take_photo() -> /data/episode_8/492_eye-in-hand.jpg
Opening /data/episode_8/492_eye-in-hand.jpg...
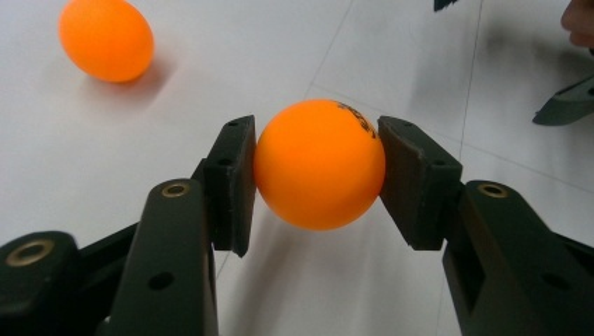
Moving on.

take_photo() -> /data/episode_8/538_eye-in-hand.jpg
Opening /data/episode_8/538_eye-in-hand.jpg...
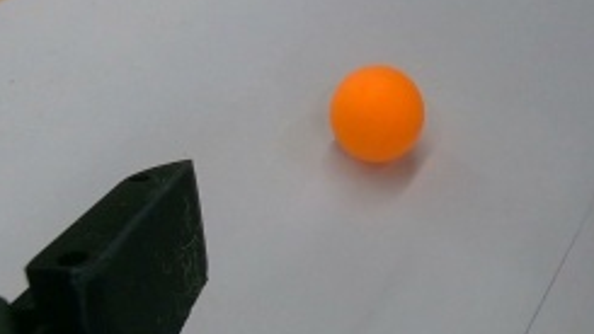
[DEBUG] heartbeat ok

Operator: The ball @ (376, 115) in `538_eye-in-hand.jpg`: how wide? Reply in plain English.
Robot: Best guess: 4cm.
